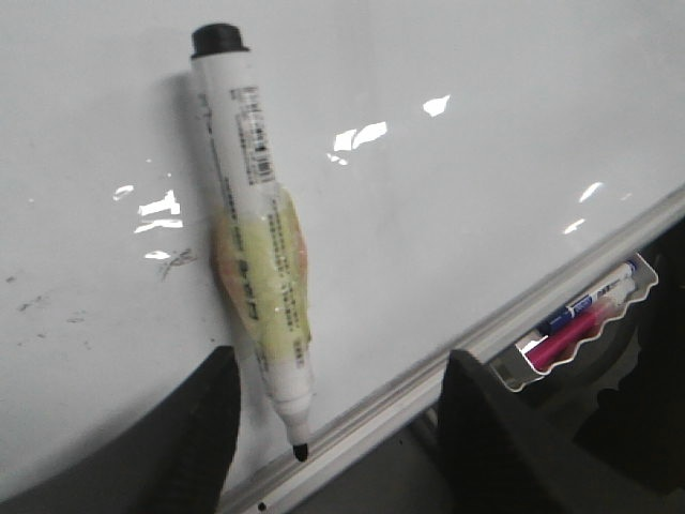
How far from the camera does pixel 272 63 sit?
16.7 cm

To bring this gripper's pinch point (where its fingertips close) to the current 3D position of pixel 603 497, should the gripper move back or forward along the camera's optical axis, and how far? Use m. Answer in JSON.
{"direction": "back", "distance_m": 0.051}

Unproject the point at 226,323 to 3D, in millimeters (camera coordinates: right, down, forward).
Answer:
(-37, 28, 168)

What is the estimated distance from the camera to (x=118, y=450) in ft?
0.241

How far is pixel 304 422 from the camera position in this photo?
16.3 cm

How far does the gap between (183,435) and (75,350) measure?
0.084 m

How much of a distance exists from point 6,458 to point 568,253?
0.819ft

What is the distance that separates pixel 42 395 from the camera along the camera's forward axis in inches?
5.56

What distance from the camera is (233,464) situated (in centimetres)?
17.4

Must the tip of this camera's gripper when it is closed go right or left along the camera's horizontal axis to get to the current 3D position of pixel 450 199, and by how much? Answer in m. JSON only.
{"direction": "right", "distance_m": 0.045}

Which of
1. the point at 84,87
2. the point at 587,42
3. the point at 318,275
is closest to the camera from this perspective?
the point at 84,87

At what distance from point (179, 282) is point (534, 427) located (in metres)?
0.110

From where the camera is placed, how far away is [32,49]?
0.431 ft

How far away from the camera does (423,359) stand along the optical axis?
21.9 cm

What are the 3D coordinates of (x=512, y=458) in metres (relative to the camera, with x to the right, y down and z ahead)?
(0.024, 0.032, 0.076)

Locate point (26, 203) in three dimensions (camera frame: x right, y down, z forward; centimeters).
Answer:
(-8.0, -0.8, 13.4)

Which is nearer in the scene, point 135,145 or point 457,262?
point 135,145

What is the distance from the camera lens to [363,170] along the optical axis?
192 millimetres

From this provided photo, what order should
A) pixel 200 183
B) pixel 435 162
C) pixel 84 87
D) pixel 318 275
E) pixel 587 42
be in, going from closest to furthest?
pixel 84 87, pixel 200 183, pixel 318 275, pixel 435 162, pixel 587 42

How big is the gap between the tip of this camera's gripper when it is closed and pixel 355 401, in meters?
0.090

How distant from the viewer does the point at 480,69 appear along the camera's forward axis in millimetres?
220

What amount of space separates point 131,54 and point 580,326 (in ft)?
1.448

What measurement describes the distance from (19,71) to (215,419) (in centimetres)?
10.0

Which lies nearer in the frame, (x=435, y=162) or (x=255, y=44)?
(x=255, y=44)

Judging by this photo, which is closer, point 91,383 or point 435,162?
point 91,383

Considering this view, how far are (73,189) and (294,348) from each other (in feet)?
0.243

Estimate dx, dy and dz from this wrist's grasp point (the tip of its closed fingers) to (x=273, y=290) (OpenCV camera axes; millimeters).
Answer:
(-19, -18, 32)
